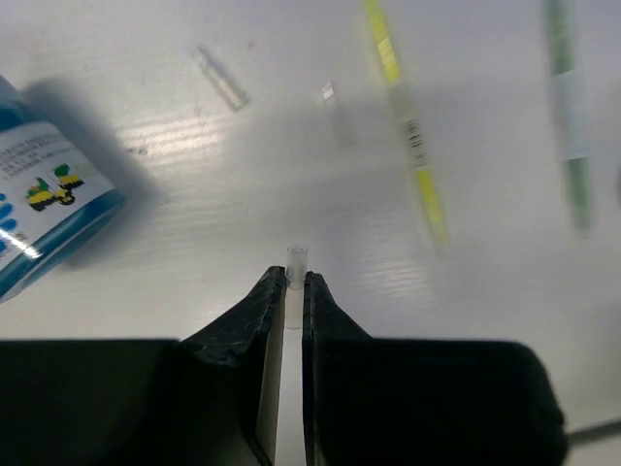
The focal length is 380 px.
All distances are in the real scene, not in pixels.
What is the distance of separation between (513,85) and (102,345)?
0.234 metres

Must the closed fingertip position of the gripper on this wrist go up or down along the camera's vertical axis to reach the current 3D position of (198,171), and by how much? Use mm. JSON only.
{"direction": "up", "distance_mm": 50}

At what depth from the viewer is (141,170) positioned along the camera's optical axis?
7.41 inches

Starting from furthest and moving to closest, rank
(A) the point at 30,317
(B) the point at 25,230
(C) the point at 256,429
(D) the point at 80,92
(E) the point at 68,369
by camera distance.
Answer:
(A) the point at 30,317
(D) the point at 80,92
(B) the point at 25,230
(C) the point at 256,429
(E) the point at 68,369

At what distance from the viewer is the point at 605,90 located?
21.4 cm

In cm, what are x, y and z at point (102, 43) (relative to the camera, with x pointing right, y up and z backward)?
(-9.6, 8.9, -17.3)

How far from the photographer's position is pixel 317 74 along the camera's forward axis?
190 millimetres

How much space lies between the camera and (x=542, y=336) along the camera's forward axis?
24.7 centimetres

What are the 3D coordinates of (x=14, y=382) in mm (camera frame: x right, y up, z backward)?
(-25, -12, -32)

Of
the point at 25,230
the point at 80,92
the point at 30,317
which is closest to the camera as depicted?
the point at 25,230

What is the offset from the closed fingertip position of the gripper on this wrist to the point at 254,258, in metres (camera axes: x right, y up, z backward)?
(-0.024, 0.005, -0.058)

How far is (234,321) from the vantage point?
0.092 m

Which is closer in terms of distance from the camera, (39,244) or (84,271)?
(39,244)

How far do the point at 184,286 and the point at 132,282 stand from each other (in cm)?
2.7

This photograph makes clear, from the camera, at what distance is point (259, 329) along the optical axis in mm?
86

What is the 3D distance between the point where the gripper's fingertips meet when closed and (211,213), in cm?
7.3

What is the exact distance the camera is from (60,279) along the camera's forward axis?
7.67 inches

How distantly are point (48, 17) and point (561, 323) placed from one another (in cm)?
33.0

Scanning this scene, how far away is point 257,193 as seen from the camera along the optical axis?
0.199m

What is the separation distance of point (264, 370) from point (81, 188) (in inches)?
4.54

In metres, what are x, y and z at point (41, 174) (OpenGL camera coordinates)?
(-0.096, 0.022, -0.135)

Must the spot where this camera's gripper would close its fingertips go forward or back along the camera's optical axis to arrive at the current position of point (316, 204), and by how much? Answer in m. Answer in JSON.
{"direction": "forward", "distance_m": 0.056}

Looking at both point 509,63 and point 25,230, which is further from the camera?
point 509,63

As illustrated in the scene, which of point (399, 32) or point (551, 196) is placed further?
point (551, 196)

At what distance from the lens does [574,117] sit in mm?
214

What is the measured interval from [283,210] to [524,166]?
0.461 ft

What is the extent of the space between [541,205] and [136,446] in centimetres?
24.9
